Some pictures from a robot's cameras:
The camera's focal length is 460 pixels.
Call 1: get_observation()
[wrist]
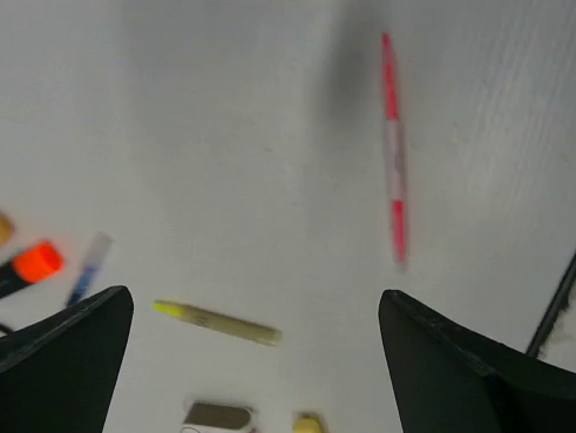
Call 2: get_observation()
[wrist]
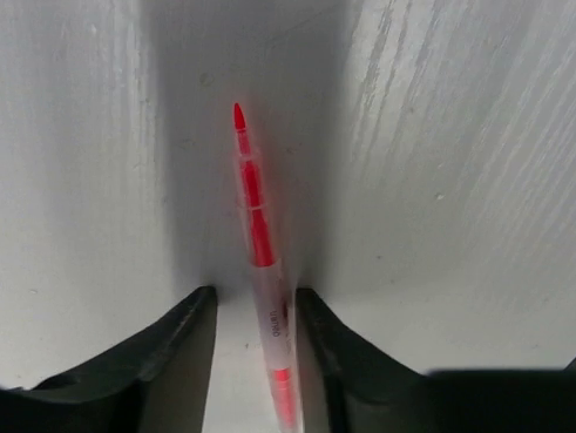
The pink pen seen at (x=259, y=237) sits 12.9cm from the camera.
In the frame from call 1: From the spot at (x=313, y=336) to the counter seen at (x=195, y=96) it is 19.1cm.
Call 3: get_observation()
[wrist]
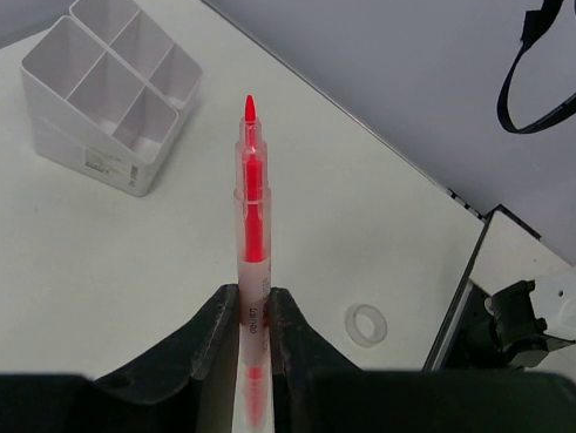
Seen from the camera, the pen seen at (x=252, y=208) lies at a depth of 11.9cm.
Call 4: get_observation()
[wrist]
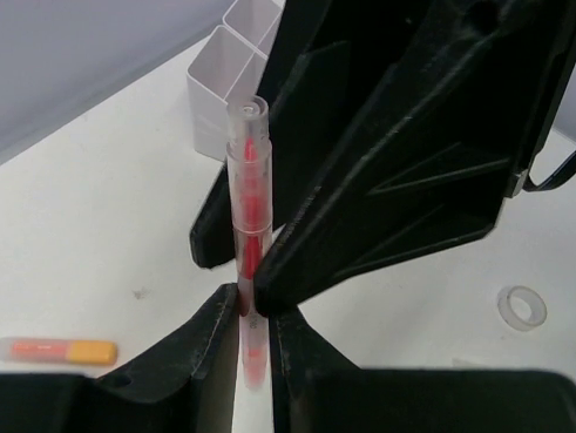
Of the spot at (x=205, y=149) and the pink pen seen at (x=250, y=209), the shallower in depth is the pink pen seen at (x=250, y=209).
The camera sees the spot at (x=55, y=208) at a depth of 54.7cm.
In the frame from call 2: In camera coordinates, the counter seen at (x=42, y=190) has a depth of 12.1cm.
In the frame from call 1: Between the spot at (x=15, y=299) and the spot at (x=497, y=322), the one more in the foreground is the spot at (x=497, y=322).
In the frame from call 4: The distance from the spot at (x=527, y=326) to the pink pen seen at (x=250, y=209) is 53.7cm.
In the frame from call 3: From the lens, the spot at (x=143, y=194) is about 56.0cm away.
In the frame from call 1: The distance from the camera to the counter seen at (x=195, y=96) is 28.5cm.
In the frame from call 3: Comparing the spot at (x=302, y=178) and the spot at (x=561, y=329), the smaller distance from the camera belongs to the spot at (x=561, y=329).
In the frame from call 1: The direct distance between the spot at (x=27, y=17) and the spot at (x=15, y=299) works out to 24.3cm.
